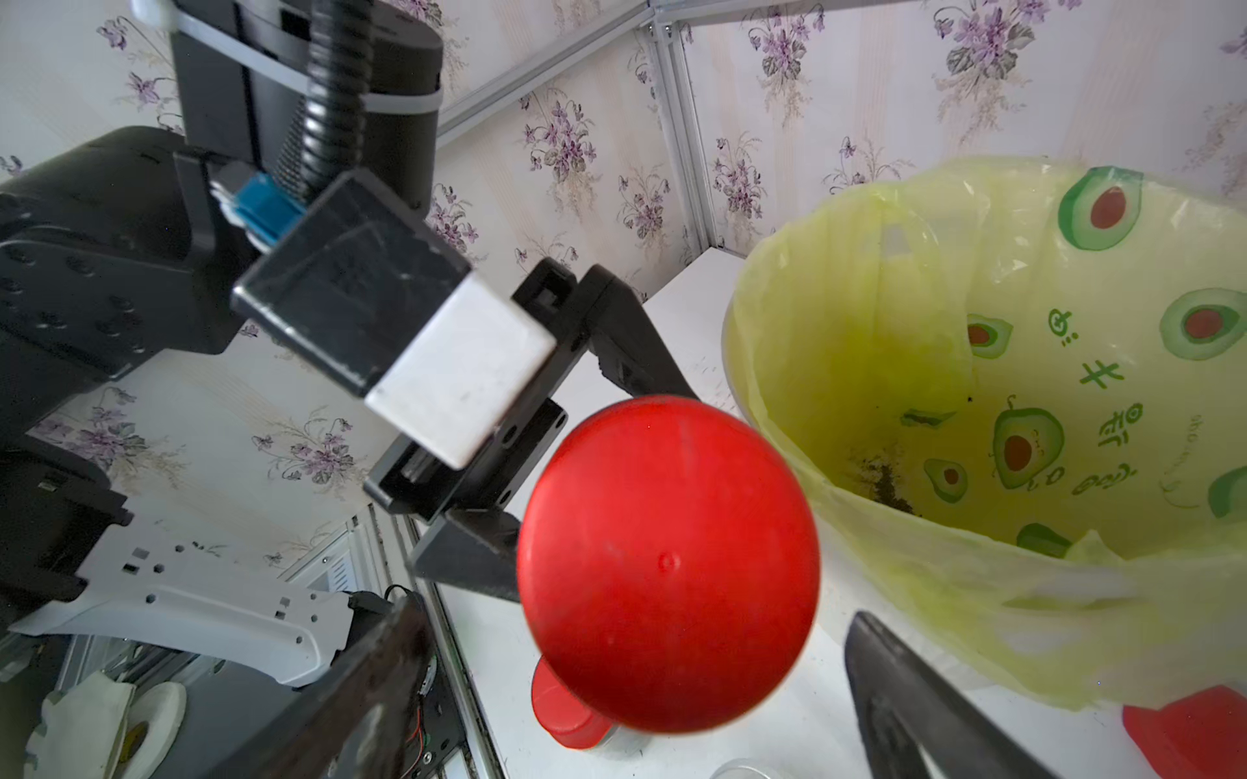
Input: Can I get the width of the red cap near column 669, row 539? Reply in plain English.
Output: Close to 64 millimeters.
